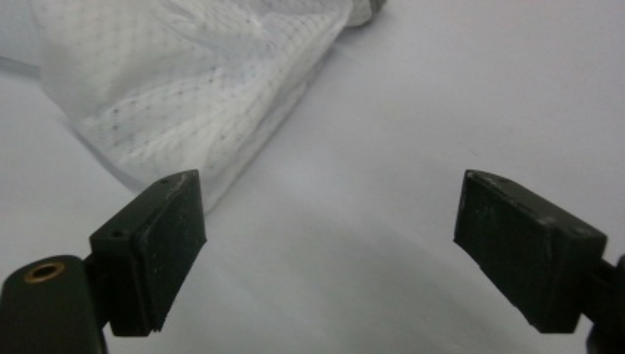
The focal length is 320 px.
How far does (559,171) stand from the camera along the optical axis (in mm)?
145

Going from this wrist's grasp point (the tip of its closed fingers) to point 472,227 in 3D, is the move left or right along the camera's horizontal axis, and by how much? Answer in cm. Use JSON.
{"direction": "right", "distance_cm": 3.6}

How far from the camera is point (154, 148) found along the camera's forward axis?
14.2 centimetres

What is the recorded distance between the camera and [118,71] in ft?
0.455

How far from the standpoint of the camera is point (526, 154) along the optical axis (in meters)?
0.151

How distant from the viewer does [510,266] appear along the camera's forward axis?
0.251 ft

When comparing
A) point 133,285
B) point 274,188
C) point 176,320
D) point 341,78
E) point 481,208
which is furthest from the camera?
point 341,78

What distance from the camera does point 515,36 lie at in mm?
192

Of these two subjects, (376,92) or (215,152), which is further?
(376,92)

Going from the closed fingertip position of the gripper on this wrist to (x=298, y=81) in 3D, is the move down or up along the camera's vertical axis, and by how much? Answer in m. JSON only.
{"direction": "up", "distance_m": 0.059}

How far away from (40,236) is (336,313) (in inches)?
5.13

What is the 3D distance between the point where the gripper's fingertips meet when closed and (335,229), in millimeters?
29

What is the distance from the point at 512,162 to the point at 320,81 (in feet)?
0.347

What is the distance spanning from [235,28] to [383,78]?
8.5 centimetres

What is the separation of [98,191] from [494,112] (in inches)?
7.80

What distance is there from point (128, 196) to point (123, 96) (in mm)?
45

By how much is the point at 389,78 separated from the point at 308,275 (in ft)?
0.385

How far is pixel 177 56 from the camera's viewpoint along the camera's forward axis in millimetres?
151

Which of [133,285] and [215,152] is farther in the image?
[215,152]

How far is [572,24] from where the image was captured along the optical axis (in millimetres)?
194

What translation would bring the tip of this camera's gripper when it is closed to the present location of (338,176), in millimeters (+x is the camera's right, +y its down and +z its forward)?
(4, -9, 38)

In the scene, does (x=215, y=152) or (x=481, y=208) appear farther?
(x=215, y=152)

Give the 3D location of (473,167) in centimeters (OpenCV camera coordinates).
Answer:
(7.6, -0.5, 14.9)

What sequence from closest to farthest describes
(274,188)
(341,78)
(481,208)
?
(481,208), (274,188), (341,78)

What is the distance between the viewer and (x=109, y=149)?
0.147 m

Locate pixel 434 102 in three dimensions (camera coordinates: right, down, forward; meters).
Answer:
(0.066, -0.040, 0.170)

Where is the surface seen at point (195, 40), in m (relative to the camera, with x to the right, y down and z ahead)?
(-0.057, -0.067, 0.156)
